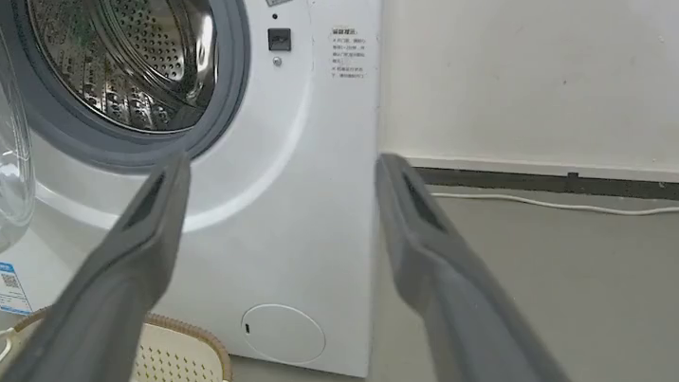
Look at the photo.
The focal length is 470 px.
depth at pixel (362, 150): 46.2 cm
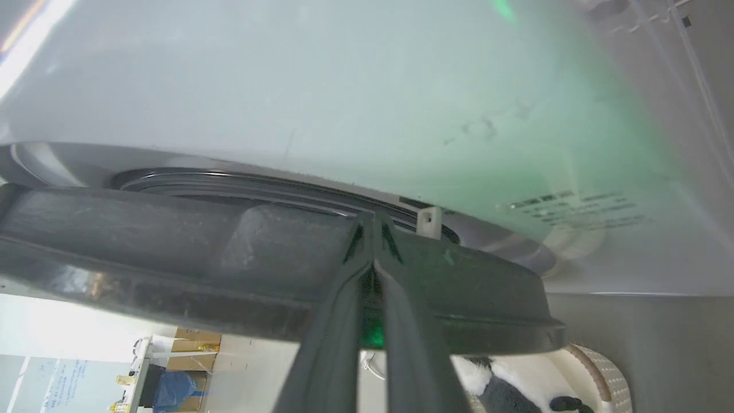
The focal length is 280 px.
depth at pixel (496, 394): 42.0 cm
